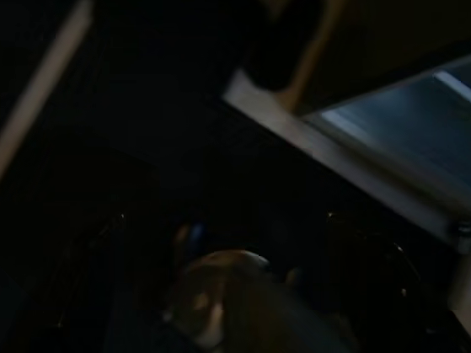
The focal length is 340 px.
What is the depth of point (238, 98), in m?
0.604
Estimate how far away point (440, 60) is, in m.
0.310
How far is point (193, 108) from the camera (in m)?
0.587
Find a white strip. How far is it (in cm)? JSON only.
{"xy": [71, 34], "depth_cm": 55.7}
